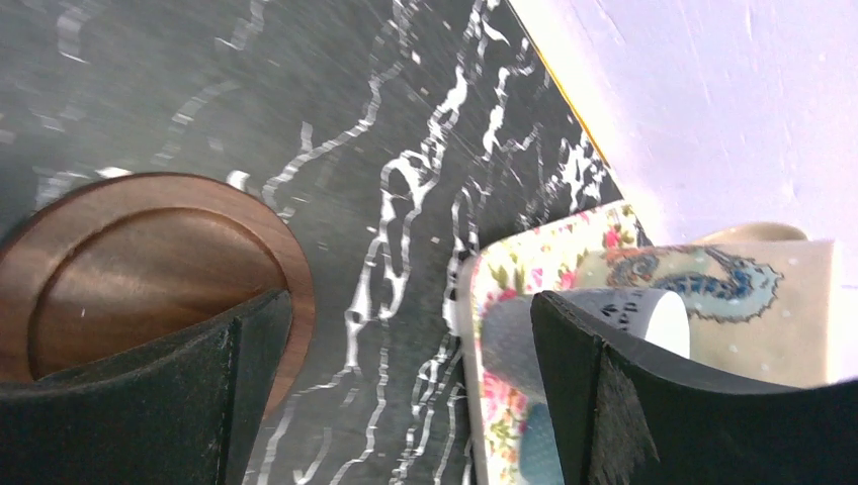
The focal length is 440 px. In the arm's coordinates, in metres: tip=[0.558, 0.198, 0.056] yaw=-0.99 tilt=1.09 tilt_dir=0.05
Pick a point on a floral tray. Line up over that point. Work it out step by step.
Floral tray: pixel (525, 265)
Going straight down, the gripper lands at: (340, 290)
Gap right in the image ≈ 0.130 m
Gap up in the image ≈ 0.005 m
Image right, in the arm's axes = (cos(yaw), sin(yaw)) = (cos(-0.99), sin(-0.99)) = (0.549, -0.836)
Image up, in the arm's axes = (-sin(yaw), cos(yaw)) = (0.836, 0.549)
Move = gap right · image right + gap up · image up = 0.130 · (0.549, -0.836) + 0.005 · (0.836, 0.549) = (0.076, -0.106) m
Target = tip + move = (0.558, 0.198) + (0.076, -0.106) = (0.634, 0.092) m
Length of the move = √(0.076² + (-0.106)²) = 0.130 m
Lined up before the move (within 0.02 m)? 0.130 ≥ 0.02, so no
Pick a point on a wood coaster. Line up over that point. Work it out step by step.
Wood coaster: pixel (156, 248)
Going straight down, the gripper lands at: (340, 290)
Gap right in the image ≈ -0.067 m
Gap up in the image ≈ 0.019 m
Image right, in the arm's axes = (cos(yaw), sin(yaw)) = (cos(-0.99), sin(-0.99)) = (0.549, -0.836)
Image up, in the arm's axes = (-sin(yaw), cos(yaw)) = (0.836, 0.549)
Move = gap right · image right + gap up · image up = -0.067 · (0.549, -0.836) + 0.019 · (0.836, 0.549) = (-0.021, 0.066) m
Target = tip + move = (0.558, 0.198) + (-0.021, 0.066) = (0.537, 0.264) m
Length of the move = √((-0.021)² + 0.066²) = 0.069 m
Lined up before the move (within 0.02 m)? 0.069 ≥ 0.02, so no
